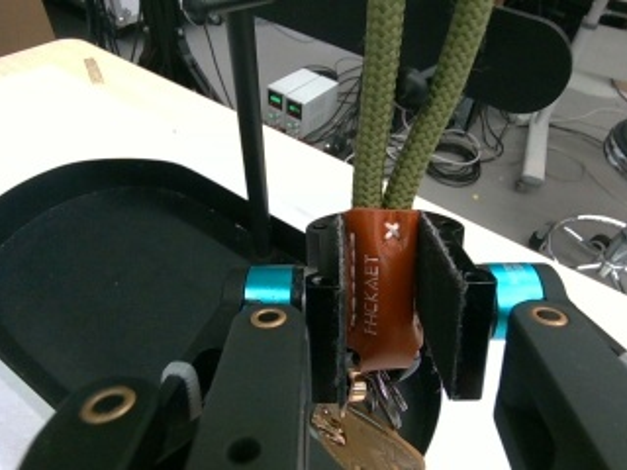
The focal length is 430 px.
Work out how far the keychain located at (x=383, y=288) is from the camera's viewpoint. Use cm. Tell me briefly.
Measured from the camera, the keychain located at (x=383, y=288) is 9.9 cm away.
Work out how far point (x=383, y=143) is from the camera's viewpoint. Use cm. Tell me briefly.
Measured from the camera, point (x=383, y=143) is 9.5 cm away.
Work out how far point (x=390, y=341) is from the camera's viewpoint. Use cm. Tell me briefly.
Measured from the camera, point (x=390, y=341) is 10.0 cm away.
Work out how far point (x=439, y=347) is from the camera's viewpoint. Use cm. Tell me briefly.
Measured from the camera, point (x=439, y=347) is 8.5 cm away.
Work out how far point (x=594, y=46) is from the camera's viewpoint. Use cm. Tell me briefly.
Measured from the camera, point (x=594, y=46) is 136.7 cm away.
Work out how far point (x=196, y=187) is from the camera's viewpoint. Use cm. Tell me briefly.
Measured from the camera, point (x=196, y=187) is 31.0 cm away.
